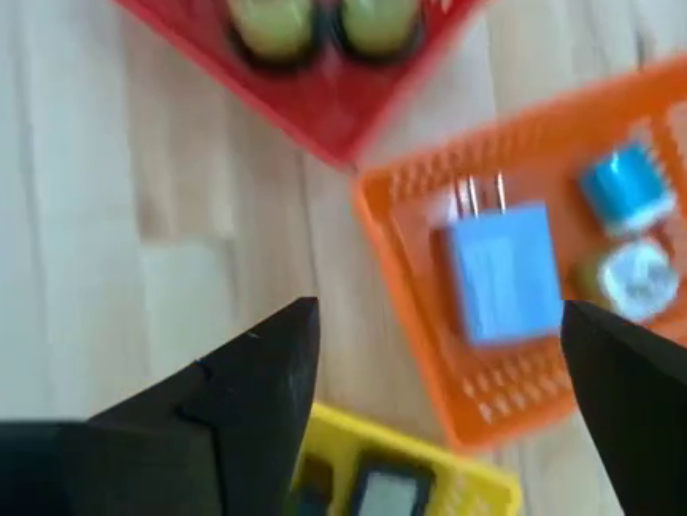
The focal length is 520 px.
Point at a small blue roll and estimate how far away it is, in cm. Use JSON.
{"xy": [619, 183], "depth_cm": 22.6}
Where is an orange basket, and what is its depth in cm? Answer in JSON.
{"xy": [679, 121], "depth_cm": 22.0}
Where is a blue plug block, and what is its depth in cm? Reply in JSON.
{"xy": [503, 277], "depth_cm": 22.2}
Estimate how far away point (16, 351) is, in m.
0.229
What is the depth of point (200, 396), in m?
0.065
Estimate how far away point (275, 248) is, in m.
0.242
